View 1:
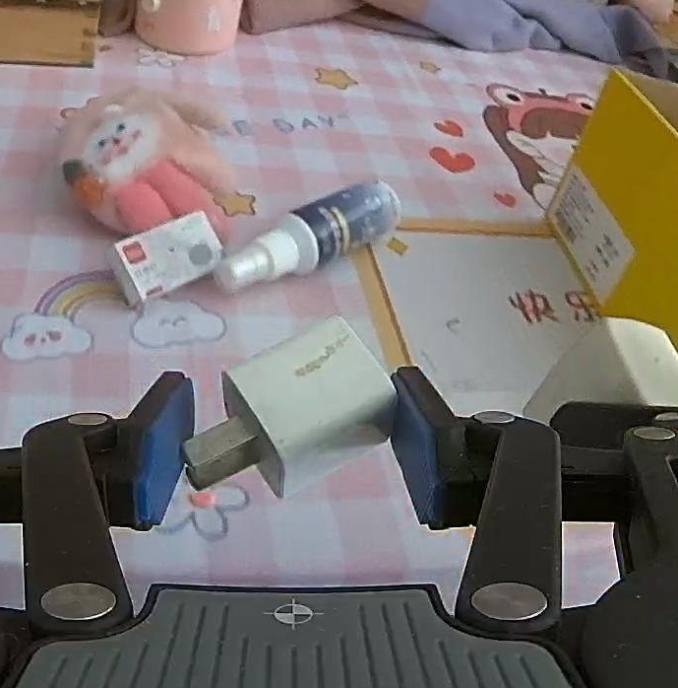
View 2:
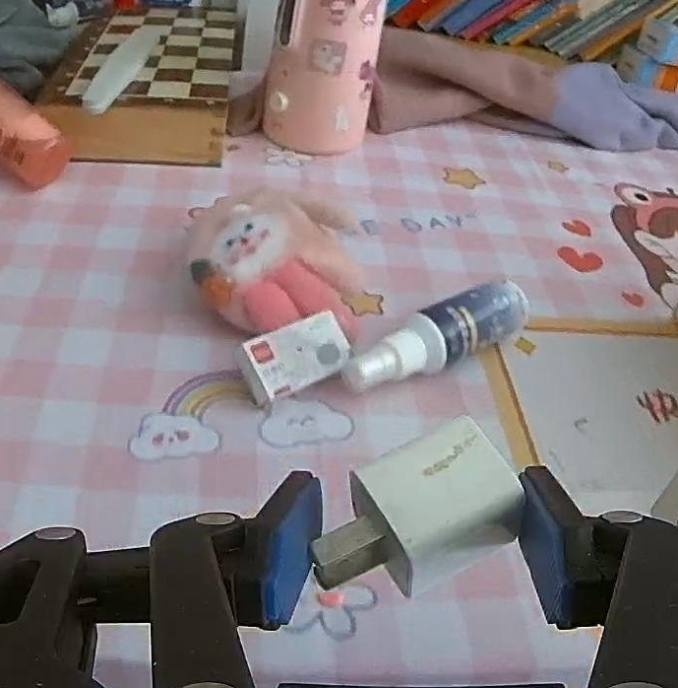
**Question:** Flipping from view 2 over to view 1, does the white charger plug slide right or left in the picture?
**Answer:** Left.

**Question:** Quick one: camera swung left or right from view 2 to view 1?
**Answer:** Right.

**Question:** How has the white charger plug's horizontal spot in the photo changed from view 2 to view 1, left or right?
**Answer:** Left.

